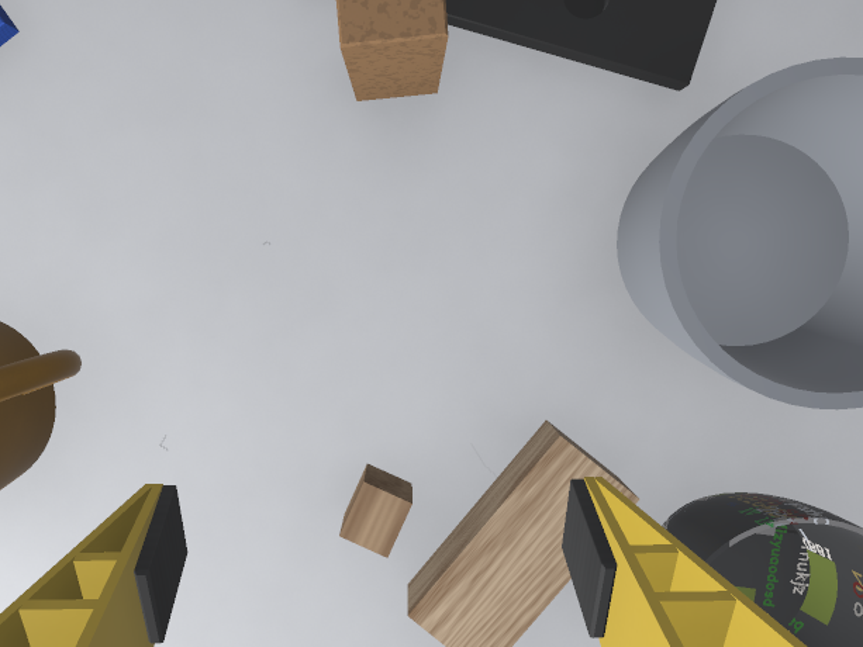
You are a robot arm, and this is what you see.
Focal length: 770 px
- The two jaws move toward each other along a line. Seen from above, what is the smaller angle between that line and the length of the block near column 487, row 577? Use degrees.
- 50 deg
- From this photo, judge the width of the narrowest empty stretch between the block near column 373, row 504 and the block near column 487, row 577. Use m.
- 0.019 m
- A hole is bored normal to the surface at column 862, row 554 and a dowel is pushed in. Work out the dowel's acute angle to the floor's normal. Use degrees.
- 82 deg
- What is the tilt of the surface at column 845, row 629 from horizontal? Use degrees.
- 77 deg
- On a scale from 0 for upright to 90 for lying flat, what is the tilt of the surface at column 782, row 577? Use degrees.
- 90 deg
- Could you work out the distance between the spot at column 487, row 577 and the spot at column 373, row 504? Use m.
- 0.049 m
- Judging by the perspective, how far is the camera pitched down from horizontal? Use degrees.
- 85 deg
